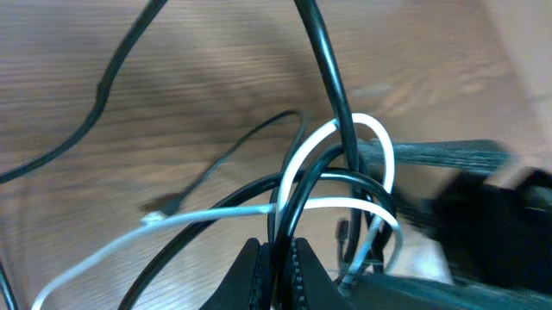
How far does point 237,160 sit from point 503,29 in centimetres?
75.2

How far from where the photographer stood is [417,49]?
19.25 inches

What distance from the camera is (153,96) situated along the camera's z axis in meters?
0.264

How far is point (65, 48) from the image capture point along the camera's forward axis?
241mm

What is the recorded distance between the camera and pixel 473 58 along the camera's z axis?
0.578 meters

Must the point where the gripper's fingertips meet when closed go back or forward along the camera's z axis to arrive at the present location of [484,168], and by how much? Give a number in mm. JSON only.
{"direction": "forward", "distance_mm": 49}

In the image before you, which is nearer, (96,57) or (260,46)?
(96,57)

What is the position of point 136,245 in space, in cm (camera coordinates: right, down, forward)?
(-11.6, 7.4, 22.8)

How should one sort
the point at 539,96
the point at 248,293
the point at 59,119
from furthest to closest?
the point at 539,96 > the point at 59,119 > the point at 248,293

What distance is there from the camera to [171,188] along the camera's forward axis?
0.251 meters

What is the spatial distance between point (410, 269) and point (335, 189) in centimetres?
15.3

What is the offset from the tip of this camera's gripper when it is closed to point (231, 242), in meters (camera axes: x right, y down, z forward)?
(-0.043, 0.048, 0.168)

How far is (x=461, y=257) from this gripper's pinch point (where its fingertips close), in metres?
0.115

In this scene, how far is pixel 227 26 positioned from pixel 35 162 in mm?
228

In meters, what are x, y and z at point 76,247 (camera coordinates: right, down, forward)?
(-0.153, 0.070, 0.210)

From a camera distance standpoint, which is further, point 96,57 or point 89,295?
point 96,57

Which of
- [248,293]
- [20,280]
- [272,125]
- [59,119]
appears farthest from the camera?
[272,125]

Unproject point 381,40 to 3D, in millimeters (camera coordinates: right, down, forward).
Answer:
(167, -185, 448)

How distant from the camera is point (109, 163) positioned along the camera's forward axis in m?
0.234

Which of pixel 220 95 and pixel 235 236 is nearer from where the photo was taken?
pixel 235 236

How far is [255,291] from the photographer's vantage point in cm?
6.8

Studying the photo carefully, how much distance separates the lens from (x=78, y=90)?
23.7cm

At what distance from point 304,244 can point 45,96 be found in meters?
0.252

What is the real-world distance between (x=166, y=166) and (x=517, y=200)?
250 mm

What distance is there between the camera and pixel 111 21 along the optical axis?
264 millimetres

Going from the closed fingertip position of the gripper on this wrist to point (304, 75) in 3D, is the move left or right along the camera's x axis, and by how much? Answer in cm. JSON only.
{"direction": "right", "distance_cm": 3.5}

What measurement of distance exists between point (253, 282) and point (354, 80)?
37.3 centimetres
